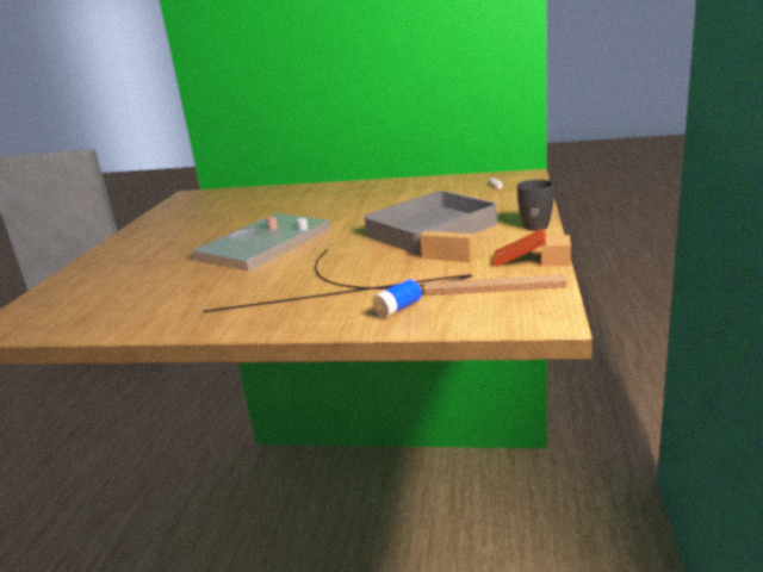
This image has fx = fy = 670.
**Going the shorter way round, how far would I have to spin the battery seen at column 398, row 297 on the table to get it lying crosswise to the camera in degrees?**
about 43 deg

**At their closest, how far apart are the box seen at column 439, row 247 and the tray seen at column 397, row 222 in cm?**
about 0.9 centimetres

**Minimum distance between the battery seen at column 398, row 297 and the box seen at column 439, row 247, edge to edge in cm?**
about 14.3 centimetres

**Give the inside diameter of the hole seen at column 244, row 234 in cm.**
about 5.4 centimetres

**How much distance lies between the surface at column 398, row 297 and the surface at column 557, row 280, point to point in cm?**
about 22.1 centimetres

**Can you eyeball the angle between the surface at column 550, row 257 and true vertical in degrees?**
about 0 deg

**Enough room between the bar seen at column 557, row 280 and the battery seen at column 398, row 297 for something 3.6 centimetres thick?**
no

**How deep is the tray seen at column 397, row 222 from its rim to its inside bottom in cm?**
about 3.1 centimetres

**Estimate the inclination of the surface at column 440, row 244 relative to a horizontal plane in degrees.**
about 90 deg

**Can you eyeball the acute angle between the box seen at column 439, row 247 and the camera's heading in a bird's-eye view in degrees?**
about 61 deg

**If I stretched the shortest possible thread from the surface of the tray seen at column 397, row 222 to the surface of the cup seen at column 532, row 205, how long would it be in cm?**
about 4.1 centimetres

